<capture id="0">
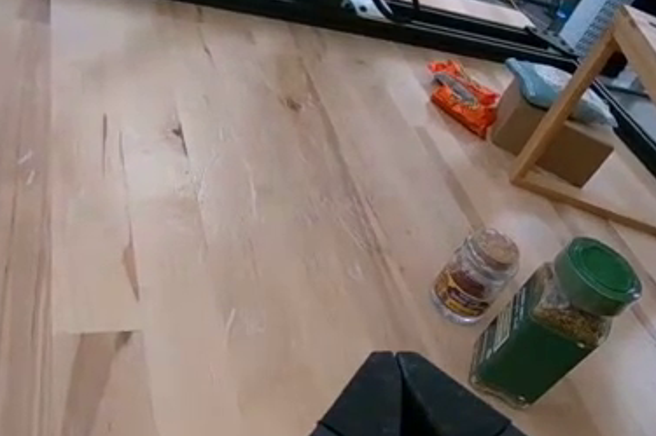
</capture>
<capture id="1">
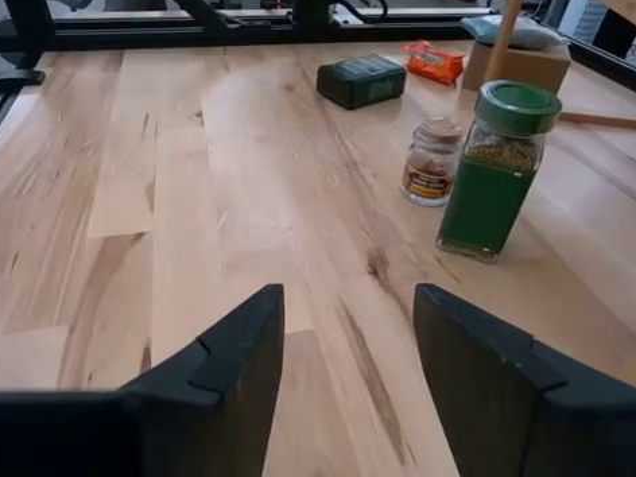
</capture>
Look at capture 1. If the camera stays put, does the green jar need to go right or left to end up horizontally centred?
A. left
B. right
A

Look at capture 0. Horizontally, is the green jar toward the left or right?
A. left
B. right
B

